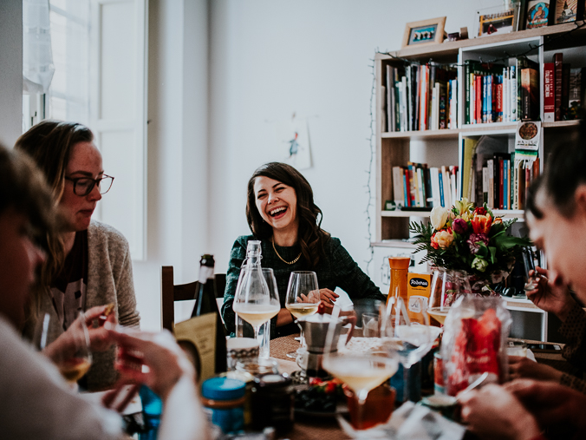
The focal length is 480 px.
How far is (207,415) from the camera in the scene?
0.81 metres

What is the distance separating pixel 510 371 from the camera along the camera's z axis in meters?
1.06

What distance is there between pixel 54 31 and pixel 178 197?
1.33m

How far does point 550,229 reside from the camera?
86cm

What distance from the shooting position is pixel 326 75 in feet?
11.3

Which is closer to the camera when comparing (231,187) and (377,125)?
(377,125)

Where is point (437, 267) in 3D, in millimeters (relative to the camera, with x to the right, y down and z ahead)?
(456, 151, 1512)

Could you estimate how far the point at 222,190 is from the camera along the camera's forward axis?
3853 millimetres

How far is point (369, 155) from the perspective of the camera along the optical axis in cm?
331

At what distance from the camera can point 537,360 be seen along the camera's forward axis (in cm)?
138

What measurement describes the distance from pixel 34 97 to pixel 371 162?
2.17 metres

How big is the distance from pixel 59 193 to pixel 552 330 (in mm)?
2526

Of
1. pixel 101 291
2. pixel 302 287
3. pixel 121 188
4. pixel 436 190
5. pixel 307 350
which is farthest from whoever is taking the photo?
pixel 121 188

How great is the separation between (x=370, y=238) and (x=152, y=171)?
1.69m

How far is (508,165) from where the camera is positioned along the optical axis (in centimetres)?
264

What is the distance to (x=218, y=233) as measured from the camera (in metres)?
3.86

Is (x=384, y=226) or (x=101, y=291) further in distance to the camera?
(x=384, y=226)

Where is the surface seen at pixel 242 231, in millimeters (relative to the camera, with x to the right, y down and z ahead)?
(-395, 88, 3787)

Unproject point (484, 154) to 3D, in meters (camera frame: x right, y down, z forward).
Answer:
(1.09, -0.38, 2.73)

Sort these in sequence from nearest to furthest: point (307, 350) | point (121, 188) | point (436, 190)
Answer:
point (307, 350)
point (436, 190)
point (121, 188)

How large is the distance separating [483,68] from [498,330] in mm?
2172

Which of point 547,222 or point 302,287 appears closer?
point 547,222

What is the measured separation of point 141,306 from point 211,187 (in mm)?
1057
